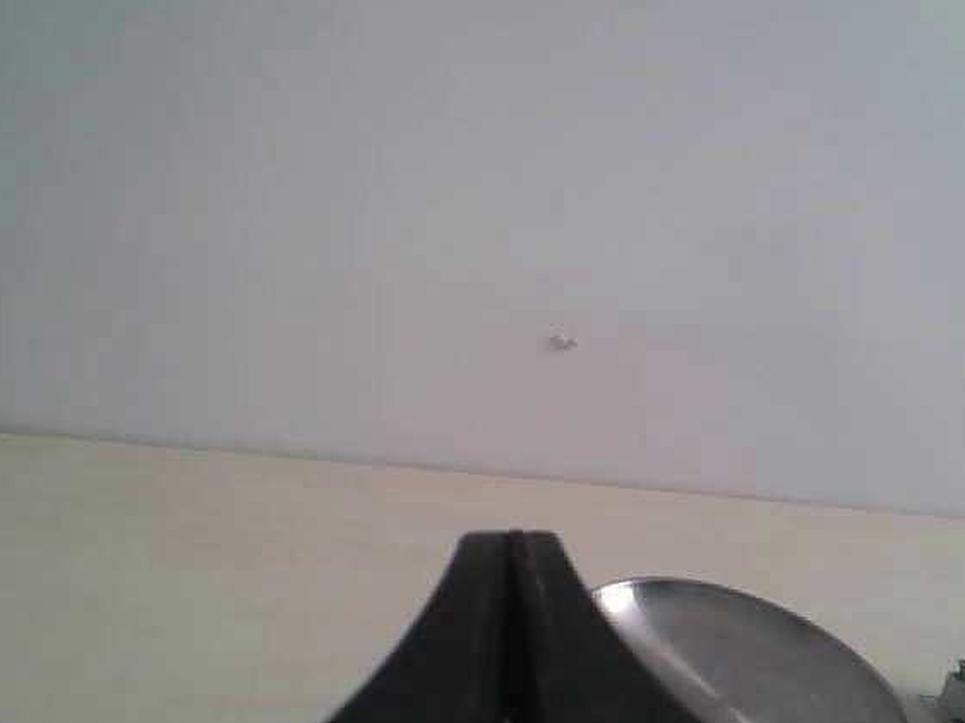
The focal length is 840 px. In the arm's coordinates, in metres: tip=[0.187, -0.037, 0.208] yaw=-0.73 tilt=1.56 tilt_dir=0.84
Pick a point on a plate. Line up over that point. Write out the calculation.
Plate: pixel (767, 682)
Spot straight below the gripper: below the picture
Offset right in the picture ≈ 0.195 m
Offset up in the picture ≈ 0.304 m
Picture right, in the arm's axes = (cos(yaw), sin(yaw)) = (cos(-0.73), sin(-0.73)) = (0.745, -0.667)
Picture up, in the arm's axes = (-sin(yaw), cos(yaw)) = (0.667, 0.745)
Move = offset right × picture right + offset up × picture up = 0.195 × (0.745, -0.667) + 0.304 × (0.667, 0.745) = (0.348, 0.096) m
Target = tip + move = (0.187, -0.037) + (0.348, 0.096) = (0.535, 0.059) m
Distance to move = √(0.348² + 0.096²) = 0.361 m
Already lined up (within 0.02 m)? 0.361 ≥ 0.02, so no
